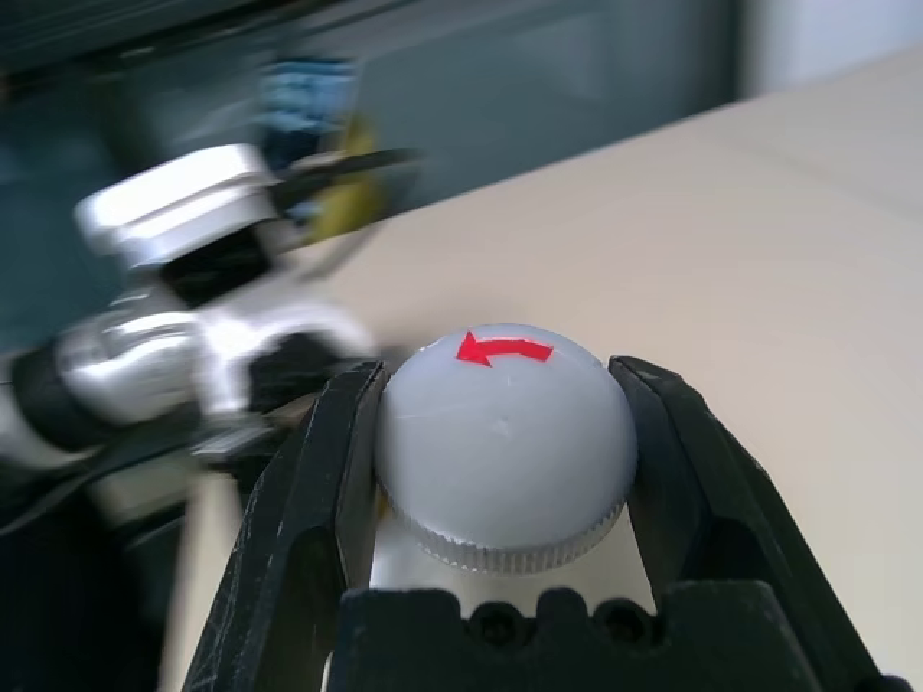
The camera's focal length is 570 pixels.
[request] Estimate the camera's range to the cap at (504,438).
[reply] The cap at (504,438) sits about 10.2 cm away.
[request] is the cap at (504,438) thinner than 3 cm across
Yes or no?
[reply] No.
